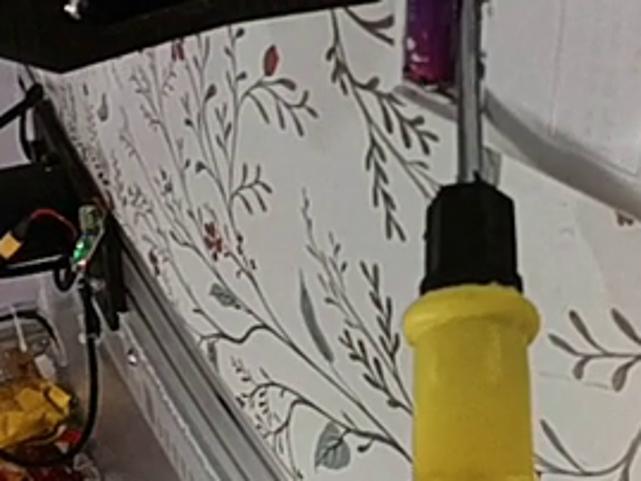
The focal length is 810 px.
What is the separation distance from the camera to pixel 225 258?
0.301m

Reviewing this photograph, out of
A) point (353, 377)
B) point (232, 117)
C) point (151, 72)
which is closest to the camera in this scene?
point (353, 377)

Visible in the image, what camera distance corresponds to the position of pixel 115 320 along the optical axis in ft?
1.546

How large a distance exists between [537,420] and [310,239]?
0.093 meters

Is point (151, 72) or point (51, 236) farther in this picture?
point (51, 236)

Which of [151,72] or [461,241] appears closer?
[461,241]

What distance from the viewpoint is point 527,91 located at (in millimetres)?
120

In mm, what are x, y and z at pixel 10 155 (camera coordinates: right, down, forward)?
(-286, -69, 713)

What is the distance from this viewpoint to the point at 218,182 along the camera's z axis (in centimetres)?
29.1

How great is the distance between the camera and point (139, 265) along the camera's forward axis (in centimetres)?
41.8

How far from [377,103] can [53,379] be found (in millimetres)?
743

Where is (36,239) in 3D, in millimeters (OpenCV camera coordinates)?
(-177, 3, 490)

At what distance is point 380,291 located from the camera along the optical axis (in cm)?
20.7

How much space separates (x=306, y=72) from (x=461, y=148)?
0.096 m

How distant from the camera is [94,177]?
472 mm

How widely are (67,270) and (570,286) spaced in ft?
1.314

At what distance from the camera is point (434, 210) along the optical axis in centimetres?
11.7

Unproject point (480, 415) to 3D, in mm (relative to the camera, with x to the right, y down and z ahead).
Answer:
(19, 21, 95)

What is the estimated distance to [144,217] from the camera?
1.277 ft

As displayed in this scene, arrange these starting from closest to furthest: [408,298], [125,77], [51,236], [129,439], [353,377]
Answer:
[408,298], [353,377], [125,77], [51,236], [129,439]

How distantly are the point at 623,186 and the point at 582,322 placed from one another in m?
0.045

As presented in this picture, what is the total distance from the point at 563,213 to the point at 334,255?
0.091 metres

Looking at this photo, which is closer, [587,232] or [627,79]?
[627,79]
